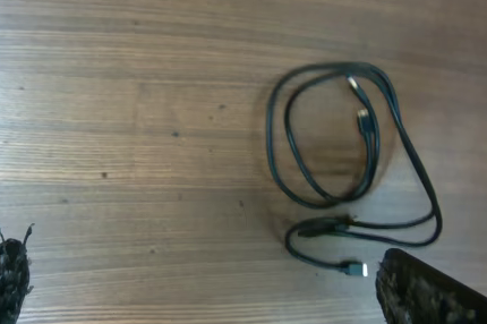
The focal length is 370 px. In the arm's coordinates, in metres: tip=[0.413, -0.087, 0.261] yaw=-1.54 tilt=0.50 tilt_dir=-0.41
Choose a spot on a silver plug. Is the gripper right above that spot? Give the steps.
Silver plug: at (357, 267)
Spot straight below the gripper: (143, 163)
Gap right in the image ≈ 0.244 m
Gap up in the image ≈ -0.123 m
Image right, in the arm's axes = (cos(yaw), sin(yaw)) = (cos(-1.54), sin(-1.54)) = (0.031, -1.000)
Image up, in the arm's axes = (-sin(yaw), cos(yaw)) = (1.000, 0.031)
Move = gap right × image right + gap up × image up = 0.244 × (0.031, -1.000) + (-0.123) × (1.000, 0.031) = (-0.115, -0.248) m
Goal = tip + move = (0.413, -0.087) + (-0.115, -0.248) = (0.298, -0.335) m
Distance to move = √((-0.115)² + (-0.248)²) = 0.273 m
Lined up (within 0.02 m)? 0.273 ≥ 0.02, so no
